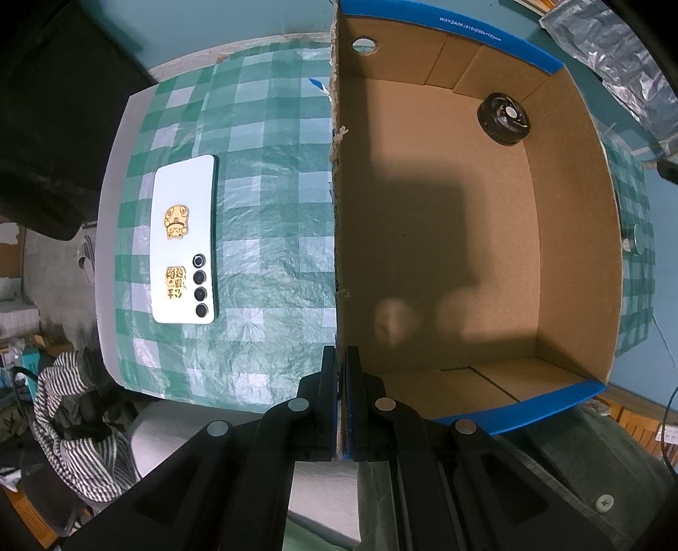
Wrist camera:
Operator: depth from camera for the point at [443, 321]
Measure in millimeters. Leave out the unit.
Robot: 217
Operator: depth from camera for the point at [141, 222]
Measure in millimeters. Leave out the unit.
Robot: 210
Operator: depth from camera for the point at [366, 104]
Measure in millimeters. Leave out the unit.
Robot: 208
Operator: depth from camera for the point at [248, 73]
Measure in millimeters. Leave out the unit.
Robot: 205
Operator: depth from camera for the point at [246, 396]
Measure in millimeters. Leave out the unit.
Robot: 218
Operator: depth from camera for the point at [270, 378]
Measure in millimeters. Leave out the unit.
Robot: 218
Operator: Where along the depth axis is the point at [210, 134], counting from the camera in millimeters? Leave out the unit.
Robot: 208
